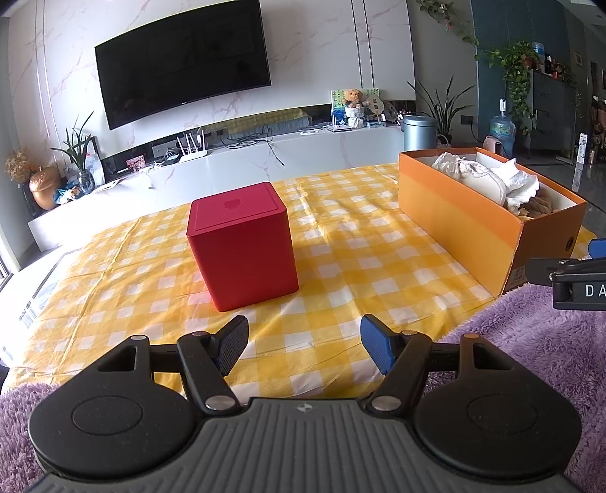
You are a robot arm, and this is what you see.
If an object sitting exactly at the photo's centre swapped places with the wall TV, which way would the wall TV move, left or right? right
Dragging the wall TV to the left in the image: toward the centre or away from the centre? away from the centre
